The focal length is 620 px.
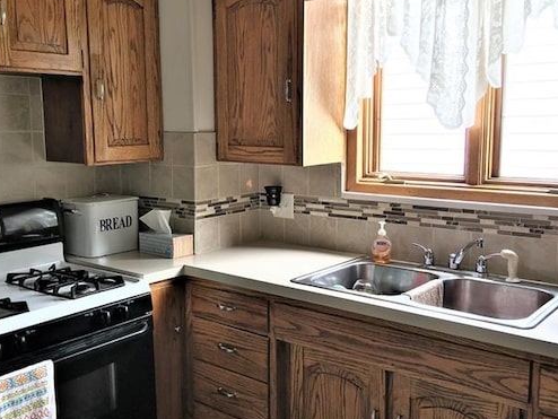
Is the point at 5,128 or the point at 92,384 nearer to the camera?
the point at 92,384

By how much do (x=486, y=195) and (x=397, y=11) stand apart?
78 centimetres

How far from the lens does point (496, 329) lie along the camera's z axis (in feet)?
5.71

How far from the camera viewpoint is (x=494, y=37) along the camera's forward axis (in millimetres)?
2193

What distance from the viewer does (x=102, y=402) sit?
7.16 ft

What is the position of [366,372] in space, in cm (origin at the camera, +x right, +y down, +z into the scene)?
(29, 53, 204)

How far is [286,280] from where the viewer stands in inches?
88.6

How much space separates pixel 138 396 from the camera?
90.9 inches

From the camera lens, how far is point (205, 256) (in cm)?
264

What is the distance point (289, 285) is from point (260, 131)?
709 mm

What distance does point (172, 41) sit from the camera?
265 cm

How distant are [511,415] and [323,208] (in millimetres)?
1272

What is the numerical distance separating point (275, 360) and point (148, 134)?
3.69ft

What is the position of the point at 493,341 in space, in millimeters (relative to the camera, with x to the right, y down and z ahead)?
(596, 369, 1744)

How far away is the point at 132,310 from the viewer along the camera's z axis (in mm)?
2261

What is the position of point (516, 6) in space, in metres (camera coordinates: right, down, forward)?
(0.81, -0.69, 2.14)

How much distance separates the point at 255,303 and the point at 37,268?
941mm

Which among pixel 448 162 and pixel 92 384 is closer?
pixel 92 384

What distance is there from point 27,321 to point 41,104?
3.65ft

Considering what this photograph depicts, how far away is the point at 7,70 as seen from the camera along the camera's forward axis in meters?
2.22
